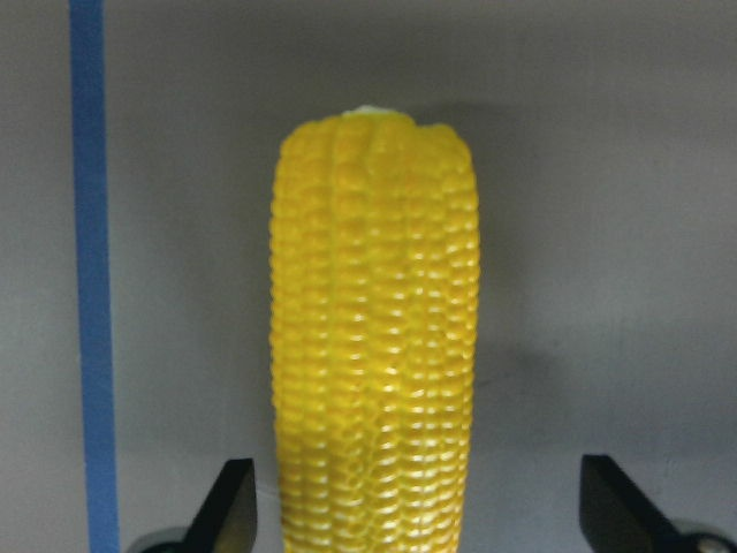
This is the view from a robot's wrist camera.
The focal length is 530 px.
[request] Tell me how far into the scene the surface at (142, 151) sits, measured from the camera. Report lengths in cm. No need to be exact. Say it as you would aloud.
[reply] sixteen centimetres
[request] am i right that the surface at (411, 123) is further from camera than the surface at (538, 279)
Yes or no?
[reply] no
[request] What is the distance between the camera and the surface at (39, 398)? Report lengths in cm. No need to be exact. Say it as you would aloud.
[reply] sixteen centimetres
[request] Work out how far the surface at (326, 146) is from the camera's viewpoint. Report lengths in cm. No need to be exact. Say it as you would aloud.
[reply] twelve centimetres
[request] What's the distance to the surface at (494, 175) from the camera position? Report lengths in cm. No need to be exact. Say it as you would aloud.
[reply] sixteen centimetres
